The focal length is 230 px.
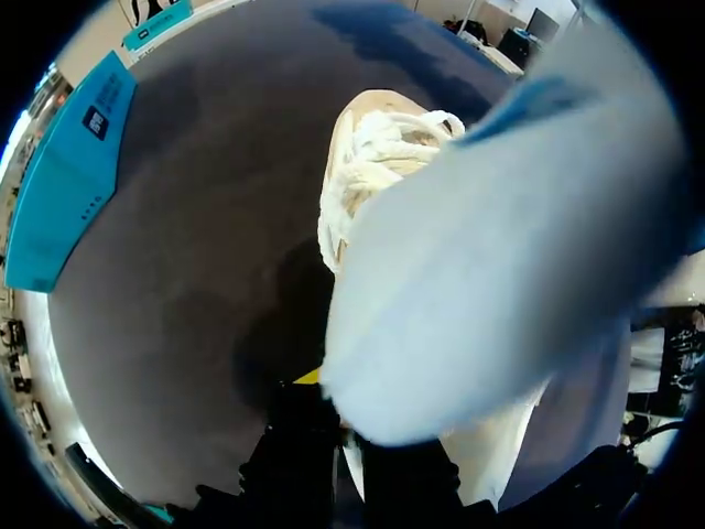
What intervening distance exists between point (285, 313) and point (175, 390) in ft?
0.442

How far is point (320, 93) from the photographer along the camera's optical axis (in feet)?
0.635

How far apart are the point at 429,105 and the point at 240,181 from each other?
0.686 ft

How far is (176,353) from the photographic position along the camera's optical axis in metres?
0.149

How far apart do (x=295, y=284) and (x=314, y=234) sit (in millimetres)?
40

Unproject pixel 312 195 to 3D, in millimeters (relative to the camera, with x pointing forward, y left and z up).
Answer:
(174, 30, 58)

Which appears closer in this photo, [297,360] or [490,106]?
[297,360]

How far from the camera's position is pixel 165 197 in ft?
0.553

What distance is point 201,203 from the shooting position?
0.169 meters

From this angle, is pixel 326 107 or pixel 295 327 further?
pixel 326 107

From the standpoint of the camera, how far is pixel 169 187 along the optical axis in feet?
0.558

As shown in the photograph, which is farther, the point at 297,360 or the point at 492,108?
the point at 492,108

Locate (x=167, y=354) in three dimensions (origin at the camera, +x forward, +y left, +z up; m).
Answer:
(0.148, 0.160, -0.074)

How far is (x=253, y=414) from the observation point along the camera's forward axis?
14.6cm

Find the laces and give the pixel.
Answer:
(386, 144)

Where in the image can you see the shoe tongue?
(485, 254)

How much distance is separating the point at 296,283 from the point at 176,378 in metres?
0.143

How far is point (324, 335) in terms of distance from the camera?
159 millimetres

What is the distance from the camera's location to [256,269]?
164mm
